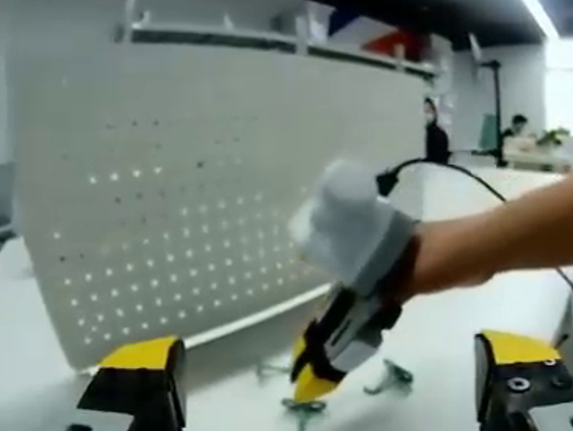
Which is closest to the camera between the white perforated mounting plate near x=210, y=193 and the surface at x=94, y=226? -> The surface at x=94, y=226.
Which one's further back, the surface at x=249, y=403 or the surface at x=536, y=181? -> The surface at x=536, y=181.
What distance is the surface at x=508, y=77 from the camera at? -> 158.7 inches.
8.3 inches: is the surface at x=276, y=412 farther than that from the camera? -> Yes.
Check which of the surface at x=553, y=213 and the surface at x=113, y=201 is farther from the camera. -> The surface at x=113, y=201.
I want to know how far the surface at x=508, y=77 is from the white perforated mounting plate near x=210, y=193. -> 215.8 inches.
